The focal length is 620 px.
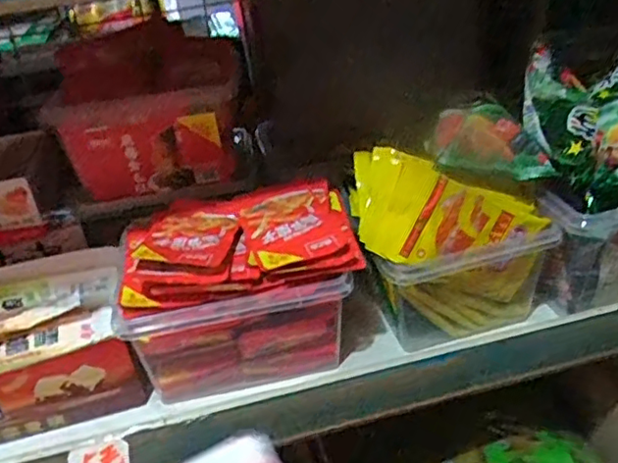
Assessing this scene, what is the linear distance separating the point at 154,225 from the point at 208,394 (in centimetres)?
15.1

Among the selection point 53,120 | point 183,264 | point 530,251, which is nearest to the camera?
point 183,264

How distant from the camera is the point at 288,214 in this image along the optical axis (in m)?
0.514

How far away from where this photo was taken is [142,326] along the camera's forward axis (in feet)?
1.495

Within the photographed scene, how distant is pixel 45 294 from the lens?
1.867 feet

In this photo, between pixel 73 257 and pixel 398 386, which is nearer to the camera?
pixel 398 386

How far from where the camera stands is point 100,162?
58.5 cm

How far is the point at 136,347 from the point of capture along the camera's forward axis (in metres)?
0.475

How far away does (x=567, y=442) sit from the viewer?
0.653m

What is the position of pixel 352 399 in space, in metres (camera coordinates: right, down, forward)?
(0.036, 0.138, 0.508)

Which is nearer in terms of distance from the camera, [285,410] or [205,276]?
[205,276]

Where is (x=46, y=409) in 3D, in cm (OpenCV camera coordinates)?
(-20.7, 14.0, 48.7)

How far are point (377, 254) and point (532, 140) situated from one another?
0.522 feet

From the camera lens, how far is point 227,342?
486 millimetres

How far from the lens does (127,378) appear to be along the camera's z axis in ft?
1.619

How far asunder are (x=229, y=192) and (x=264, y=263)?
6.18 inches

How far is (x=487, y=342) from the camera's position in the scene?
1.695 feet

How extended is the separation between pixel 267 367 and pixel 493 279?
0.202m

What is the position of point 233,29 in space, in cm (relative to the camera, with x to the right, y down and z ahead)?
(-10.3, -27.6, 84.5)

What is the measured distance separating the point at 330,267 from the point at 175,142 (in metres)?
0.212

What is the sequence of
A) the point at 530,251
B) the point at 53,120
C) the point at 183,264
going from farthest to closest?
the point at 53,120
the point at 530,251
the point at 183,264

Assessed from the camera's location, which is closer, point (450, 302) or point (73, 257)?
point (450, 302)

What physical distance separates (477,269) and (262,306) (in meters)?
0.174
